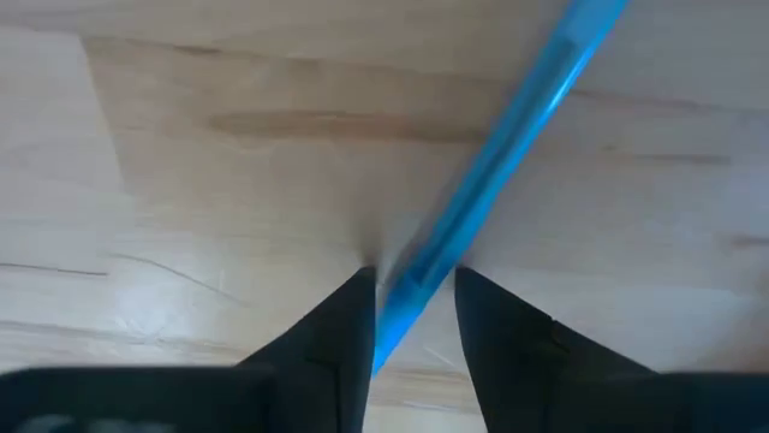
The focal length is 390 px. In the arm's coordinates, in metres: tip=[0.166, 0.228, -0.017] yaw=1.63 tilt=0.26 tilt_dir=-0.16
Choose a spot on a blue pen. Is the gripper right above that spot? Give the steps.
Blue pen: pixel (487, 203)
Where the gripper would land: (417, 282)
Gap right in the picture ~ 0.015 m
Gap up in the picture ~ 0.029 m
Picture right, in the arm's axes = (cos(yaw), sin(yaw)) = (cos(1.63), sin(1.63)) = (-0.059, 0.998)
Picture up, in the arm's axes = (-sin(yaw), cos(yaw)) = (-0.998, -0.059)
Move = gap right * picture right + gap up * picture up = 0.015 * (-0.059, 0.998) + 0.029 * (-0.998, -0.059) = (-0.030, 0.013) m
Goal = tip + move = (0.166, 0.228) + (-0.030, 0.013) = (0.136, 0.241) m
Distance to move = sqrt((-0.030)**2 + 0.013**2) = 0.033 m
Lined up (within 0.02 m)? 0.033 >= 0.02, so no
